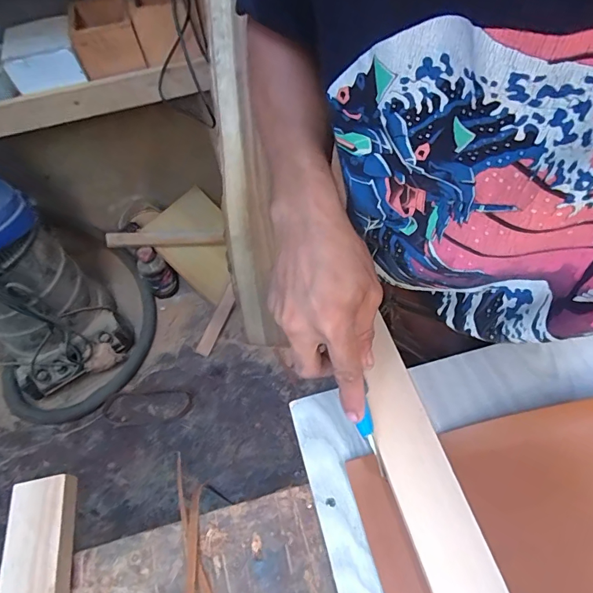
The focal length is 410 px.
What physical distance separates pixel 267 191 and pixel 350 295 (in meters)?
0.67

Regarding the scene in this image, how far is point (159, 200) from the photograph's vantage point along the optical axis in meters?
1.50

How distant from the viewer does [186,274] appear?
1.38m

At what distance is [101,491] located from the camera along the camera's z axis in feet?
3.76

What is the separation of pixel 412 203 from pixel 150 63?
845 mm

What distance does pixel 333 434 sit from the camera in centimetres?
35.8

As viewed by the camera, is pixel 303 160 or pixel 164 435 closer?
pixel 303 160

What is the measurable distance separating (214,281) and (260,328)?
274 mm

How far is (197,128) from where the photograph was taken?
1272 millimetres

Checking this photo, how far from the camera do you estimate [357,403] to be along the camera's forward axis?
0.30 m

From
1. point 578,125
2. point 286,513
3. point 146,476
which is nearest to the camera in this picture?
point 578,125

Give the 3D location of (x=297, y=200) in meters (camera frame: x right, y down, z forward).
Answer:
(0.001, -0.071, 0.306)

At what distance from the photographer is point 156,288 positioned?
1426 millimetres

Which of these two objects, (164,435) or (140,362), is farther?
(140,362)

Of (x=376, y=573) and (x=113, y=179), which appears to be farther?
(x=113, y=179)

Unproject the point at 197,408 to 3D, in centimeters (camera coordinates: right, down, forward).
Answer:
(-30.3, 34.5, 125.3)

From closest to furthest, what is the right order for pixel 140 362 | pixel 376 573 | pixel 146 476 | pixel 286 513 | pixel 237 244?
1. pixel 376 573
2. pixel 286 513
3. pixel 237 244
4. pixel 146 476
5. pixel 140 362

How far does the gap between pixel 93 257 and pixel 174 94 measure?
2.549ft

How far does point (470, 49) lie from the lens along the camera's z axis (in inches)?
7.60

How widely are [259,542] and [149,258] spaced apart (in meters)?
1.16

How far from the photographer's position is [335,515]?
324 mm

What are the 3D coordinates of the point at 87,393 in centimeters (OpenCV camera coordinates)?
(-66.1, 30.7, 129.1)

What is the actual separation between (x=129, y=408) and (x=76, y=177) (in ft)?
2.53
